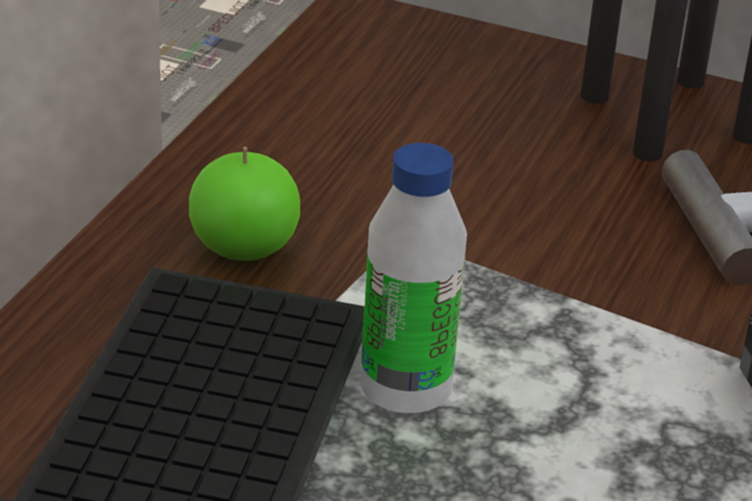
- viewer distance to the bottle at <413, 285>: 90.2 centimetres.
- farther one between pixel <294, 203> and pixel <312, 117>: Pixel <312, 117>.
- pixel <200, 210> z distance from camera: 103.0 centimetres.
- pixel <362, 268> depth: 105.7 centimetres.
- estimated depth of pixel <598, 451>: 93.3 centimetres.
